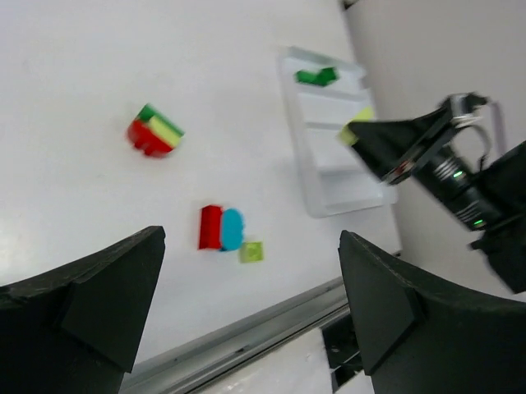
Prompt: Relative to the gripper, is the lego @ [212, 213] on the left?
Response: yes

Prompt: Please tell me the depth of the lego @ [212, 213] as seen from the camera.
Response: Approximately 463mm.

